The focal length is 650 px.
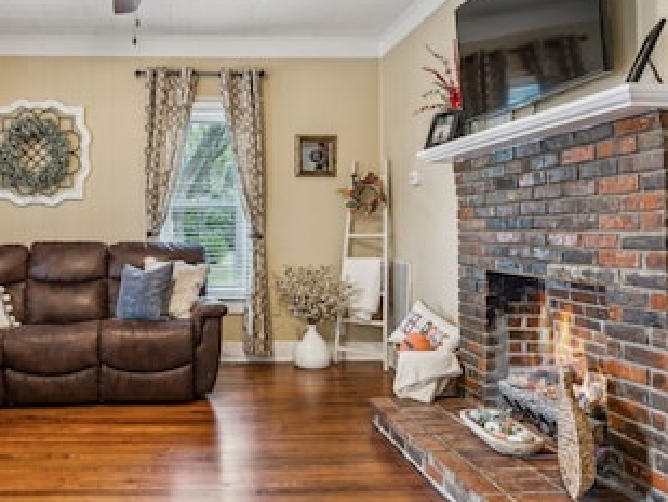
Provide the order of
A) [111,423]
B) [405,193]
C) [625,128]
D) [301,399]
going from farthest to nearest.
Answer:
[405,193] → [301,399] → [111,423] → [625,128]

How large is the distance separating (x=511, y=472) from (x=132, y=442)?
1.79 meters

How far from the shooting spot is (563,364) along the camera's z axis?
326cm

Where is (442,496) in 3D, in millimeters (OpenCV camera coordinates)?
(411, 998, 2851)

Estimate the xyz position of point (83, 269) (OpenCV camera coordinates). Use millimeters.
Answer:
(-1810, 136, 4442)

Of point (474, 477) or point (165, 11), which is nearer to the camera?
point (474, 477)

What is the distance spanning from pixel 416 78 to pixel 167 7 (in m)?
1.80

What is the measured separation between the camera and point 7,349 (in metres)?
3.75

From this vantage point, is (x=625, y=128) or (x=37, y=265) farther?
(x=37, y=265)

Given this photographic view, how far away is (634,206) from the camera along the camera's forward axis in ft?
8.23

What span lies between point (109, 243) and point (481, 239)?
2.88 m

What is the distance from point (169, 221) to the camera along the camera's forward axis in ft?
17.1

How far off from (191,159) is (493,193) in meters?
2.63

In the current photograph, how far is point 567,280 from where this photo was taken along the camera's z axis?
2920 mm

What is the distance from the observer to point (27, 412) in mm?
3708

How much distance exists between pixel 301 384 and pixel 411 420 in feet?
4.48

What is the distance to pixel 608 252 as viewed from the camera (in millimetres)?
2657

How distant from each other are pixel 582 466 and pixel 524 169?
51.3 inches

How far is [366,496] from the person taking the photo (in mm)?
2803

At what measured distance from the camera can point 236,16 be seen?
4539 mm

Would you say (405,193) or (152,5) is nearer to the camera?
(152,5)

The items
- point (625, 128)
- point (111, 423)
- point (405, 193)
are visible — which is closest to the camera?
point (625, 128)

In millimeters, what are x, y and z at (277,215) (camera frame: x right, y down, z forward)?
(-484, -295, 5324)
